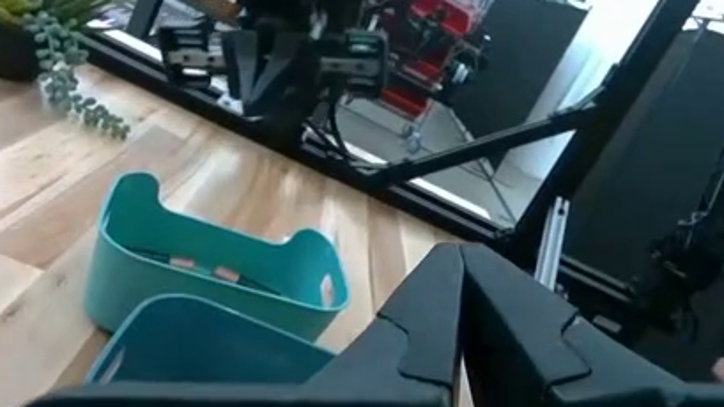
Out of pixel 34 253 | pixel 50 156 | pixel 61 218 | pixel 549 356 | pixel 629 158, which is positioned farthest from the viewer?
pixel 629 158

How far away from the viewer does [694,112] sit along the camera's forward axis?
2522mm

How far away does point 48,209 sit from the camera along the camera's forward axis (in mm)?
417

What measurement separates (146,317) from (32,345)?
0.07 m

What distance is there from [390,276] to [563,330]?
0.51 metres

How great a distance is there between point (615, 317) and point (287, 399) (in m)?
0.88

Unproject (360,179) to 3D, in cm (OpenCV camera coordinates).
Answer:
(-0.1, -3.2, 74.8)

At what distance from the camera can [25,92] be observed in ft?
1.80

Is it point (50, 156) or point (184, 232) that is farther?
point (50, 156)

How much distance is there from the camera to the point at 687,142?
245.3 centimetres

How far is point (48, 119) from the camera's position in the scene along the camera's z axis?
526 mm

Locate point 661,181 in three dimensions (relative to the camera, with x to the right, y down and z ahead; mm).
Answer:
(1341, -97, 2455)

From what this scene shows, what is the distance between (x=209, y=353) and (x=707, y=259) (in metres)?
0.72

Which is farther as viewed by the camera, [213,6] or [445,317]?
[213,6]

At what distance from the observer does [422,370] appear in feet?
0.20

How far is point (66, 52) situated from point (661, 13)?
2.128 ft

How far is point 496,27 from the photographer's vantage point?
3895 millimetres

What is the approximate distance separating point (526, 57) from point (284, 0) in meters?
3.58

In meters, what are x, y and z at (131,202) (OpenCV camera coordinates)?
(-0.151, -0.001, 0.393)

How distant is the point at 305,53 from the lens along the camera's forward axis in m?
0.44

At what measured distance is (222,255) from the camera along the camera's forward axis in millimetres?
428

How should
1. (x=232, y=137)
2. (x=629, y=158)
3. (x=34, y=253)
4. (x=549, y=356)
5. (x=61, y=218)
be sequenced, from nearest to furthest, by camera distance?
(x=549, y=356)
(x=34, y=253)
(x=61, y=218)
(x=232, y=137)
(x=629, y=158)

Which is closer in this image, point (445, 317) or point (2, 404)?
point (445, 317)
